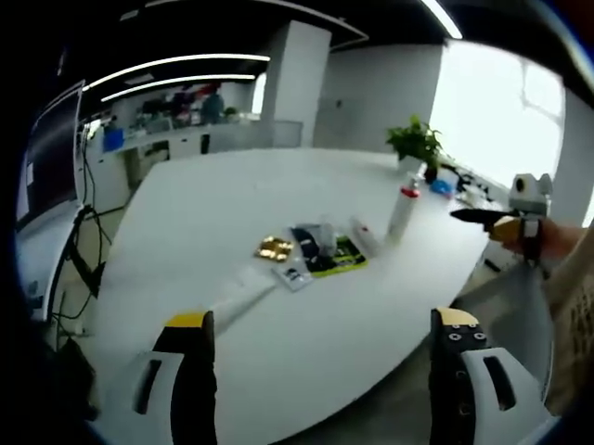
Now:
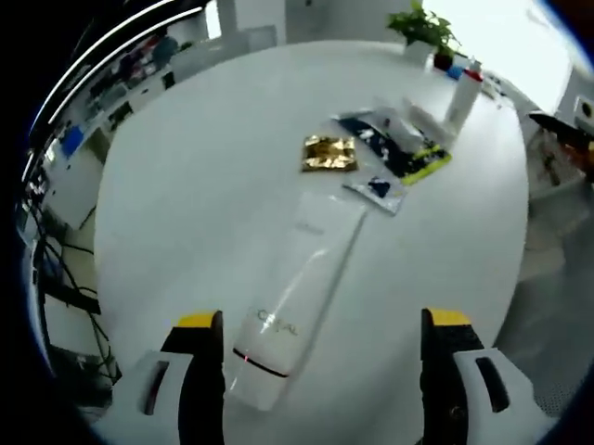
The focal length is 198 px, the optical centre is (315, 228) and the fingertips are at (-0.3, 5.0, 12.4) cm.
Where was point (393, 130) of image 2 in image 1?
[320, 240]
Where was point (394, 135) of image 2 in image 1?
[321, 245]
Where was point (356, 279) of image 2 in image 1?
[243, 325]
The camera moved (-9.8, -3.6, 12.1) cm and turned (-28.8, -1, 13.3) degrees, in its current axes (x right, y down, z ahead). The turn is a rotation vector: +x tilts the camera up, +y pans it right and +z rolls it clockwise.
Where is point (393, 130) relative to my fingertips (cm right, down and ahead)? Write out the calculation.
Same point in image 1: (320, 240)
Lens distortion: too large to triangulate
Depth ≈ 21.0 cm
Right of the camera ≈ 9.7 cm
Down from the camera ≈ -12.2 cm
Offset = (right, down, depth) − fingertips = (9.7, -12.2, 21.0) − (-0.3, 5.0, 12.4) = (10.0, -17.2, 8.6) cm
Between the fingers? no
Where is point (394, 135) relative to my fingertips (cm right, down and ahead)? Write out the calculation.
Same point in image 1: (321, 245)
Lens distortion: too large to triangulate
Depth ≈ 21.1 cm
Right of the camera ≈ 9.8 cm
Down from the camera ≈ -11.5 cm
Offset = (right, down, depth) − fingertips = (9.8, -11.5, 21.1) − (-0.3, 5.0, 12.4) = (10.1, -16.5, 8.7) cm
Between the fingers? no
